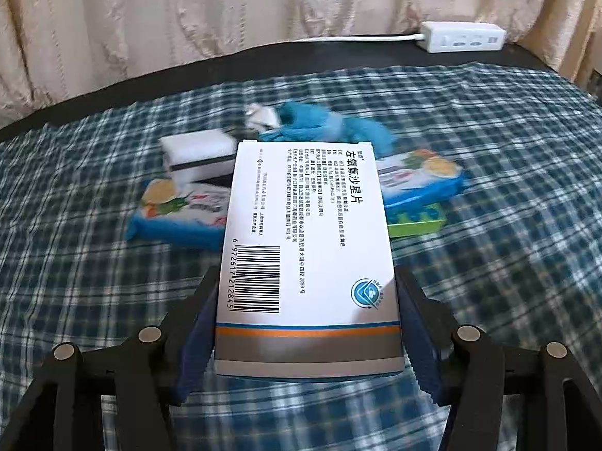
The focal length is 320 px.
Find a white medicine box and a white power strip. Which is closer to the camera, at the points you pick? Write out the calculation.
White medicine box: at (307, 238), depth ≈ 11.2 cm
White power strip: at (462, 36), depth ≈ 43.5 cm
Depths: 11.2 < 43.5
Closer to the camera: white medicine box
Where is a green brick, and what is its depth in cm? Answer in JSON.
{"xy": [416, 226], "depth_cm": 20.6}
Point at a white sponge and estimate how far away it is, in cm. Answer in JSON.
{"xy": [196, 151], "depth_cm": 22.0}
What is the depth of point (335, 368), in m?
0.09
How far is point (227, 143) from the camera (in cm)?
23.5
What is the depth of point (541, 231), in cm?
20.8
